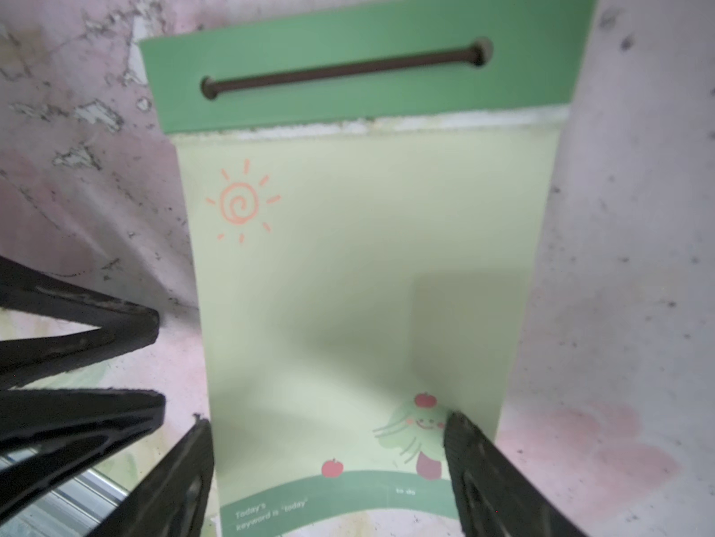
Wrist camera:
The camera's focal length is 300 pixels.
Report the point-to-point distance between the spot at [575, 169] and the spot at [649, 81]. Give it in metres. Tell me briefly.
approx 0.020 m
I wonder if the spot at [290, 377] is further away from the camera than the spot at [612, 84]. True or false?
true
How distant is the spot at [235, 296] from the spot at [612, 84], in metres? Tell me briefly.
Roughly 0.107 m in a straight line.
